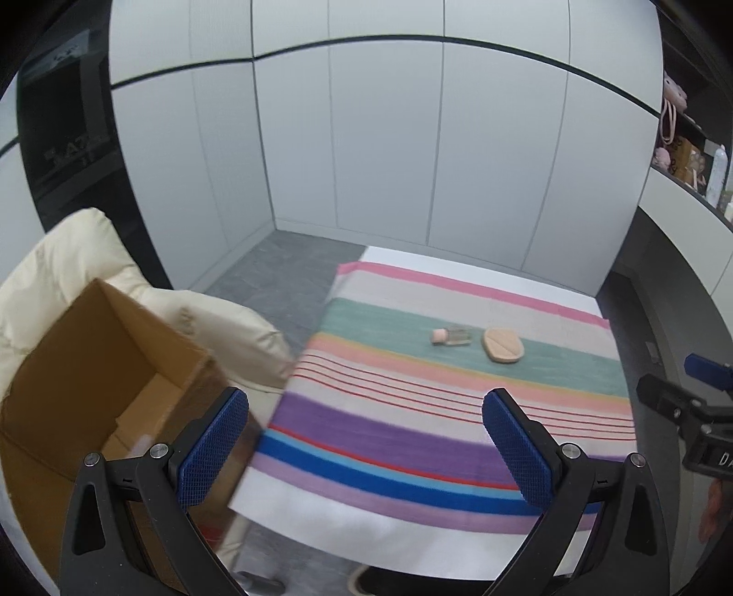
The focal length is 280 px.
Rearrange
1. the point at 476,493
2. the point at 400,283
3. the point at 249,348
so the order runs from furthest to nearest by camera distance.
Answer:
the point at 400,283 → the point at 249,348 → the point at 476,493

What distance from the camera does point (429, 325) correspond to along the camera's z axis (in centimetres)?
43.4

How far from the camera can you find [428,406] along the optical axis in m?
0.34

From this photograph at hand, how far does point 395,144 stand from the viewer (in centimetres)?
100.8

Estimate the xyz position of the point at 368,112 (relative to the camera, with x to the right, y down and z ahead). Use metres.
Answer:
(0.016, -0.806, 0.946)

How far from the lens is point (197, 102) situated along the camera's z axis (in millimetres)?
755

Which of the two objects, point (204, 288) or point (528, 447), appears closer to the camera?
point (528, 447)

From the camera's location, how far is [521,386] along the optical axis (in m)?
0.35

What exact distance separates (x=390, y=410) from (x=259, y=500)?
0.638 ft

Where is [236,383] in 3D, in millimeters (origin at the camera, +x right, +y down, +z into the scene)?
(-203, 118, 404)

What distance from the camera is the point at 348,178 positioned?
1198 mm

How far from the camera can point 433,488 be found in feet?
0.85

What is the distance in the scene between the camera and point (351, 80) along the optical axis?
0.86 m

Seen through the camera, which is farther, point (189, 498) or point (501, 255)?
point (501, 255)

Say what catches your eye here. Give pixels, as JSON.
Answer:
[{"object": "cardboard box", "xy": [98, 381]}]

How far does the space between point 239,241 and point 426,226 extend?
3.083ft

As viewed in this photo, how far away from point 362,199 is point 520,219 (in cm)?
72.3

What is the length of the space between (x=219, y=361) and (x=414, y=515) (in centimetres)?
35.4
